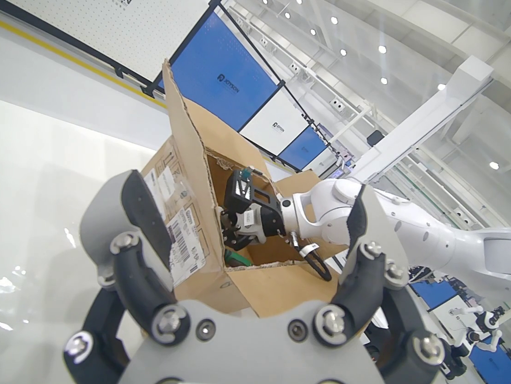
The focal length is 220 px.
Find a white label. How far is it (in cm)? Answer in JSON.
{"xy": [186, 257], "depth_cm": 25.5}
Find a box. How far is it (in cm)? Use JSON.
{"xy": [186, 176], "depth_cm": 28.5}
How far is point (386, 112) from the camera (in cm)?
686.1
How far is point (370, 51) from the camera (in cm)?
669.5
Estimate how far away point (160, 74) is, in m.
2.249
